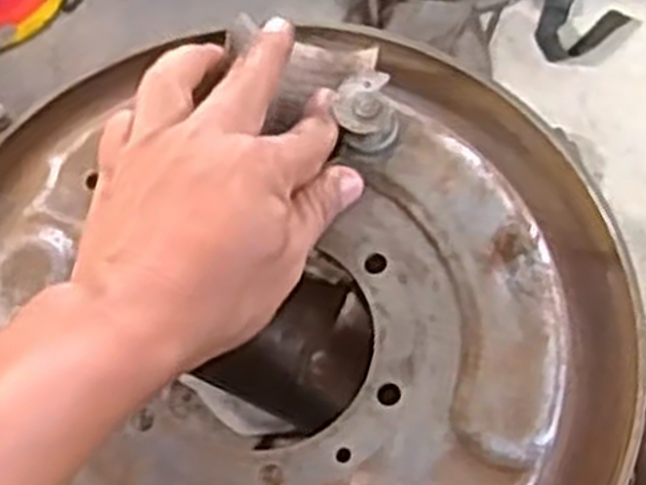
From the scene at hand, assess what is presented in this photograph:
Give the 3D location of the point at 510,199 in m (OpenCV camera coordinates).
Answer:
(0.080, -0.018, 0.447)

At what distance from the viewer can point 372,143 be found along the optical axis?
458 millimetres

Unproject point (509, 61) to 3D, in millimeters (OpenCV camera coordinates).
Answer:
(155, -147, 880)

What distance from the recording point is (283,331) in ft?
1.531

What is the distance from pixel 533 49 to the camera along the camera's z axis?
0.875m

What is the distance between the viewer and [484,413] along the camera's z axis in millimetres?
407

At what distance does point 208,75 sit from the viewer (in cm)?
44.9

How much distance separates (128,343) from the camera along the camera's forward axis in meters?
0.348

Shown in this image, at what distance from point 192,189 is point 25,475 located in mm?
118

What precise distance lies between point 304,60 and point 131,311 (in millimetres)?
172

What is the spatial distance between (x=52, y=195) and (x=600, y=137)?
1.690ft

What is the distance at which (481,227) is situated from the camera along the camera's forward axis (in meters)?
0.442

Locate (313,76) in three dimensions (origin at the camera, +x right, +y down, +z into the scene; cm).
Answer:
(-0.3, -7.3, 47.9)

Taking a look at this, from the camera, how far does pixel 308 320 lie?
0.469m

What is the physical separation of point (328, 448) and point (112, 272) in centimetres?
11.1

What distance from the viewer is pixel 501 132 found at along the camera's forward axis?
0.476 m
